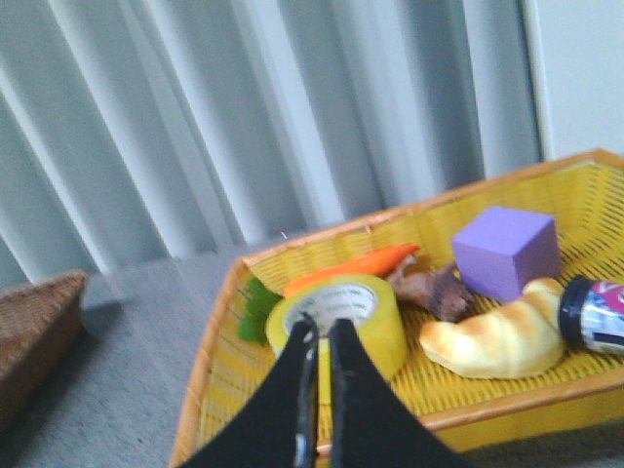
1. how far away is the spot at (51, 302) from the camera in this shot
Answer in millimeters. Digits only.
625
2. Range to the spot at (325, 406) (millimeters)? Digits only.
94
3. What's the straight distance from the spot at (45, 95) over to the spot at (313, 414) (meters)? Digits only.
0.750
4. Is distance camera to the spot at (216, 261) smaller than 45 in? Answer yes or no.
Yes
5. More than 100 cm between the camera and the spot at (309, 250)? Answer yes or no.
No
